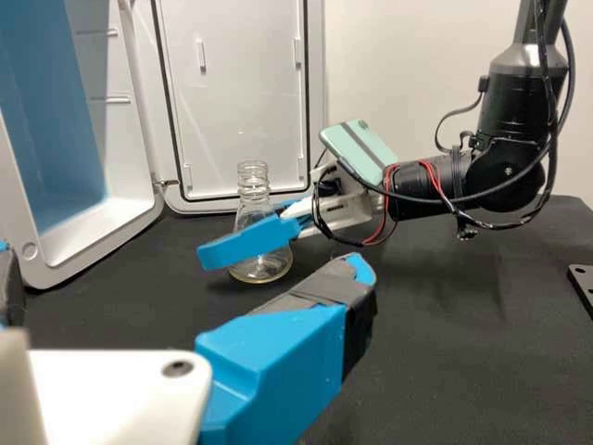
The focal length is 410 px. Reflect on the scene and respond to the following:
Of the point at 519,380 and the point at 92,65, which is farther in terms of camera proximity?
the point at 92,65

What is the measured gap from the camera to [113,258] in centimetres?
54.5

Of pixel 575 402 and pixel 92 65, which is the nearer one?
pixel 575 402

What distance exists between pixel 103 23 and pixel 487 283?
593 mm

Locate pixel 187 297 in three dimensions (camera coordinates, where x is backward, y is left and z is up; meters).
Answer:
(-0.455, 0.117, -0.080)

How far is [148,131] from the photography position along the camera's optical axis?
623 mm

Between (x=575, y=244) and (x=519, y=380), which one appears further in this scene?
(x=575, y=244)

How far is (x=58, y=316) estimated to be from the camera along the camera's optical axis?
428 millimetres

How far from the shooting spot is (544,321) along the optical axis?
0.403 m

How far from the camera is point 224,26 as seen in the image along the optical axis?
59.4cm

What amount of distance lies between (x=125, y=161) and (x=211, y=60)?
20.0 cm

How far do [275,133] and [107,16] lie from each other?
0.907 feet

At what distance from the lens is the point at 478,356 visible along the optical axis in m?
0.360

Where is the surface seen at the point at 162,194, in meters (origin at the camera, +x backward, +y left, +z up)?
(-0.659, 0.209, 0.047)

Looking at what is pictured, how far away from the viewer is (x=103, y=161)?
0.646 metres

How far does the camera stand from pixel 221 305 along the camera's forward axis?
0.439m

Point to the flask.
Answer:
[252,198]

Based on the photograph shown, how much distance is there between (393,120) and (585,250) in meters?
0.368
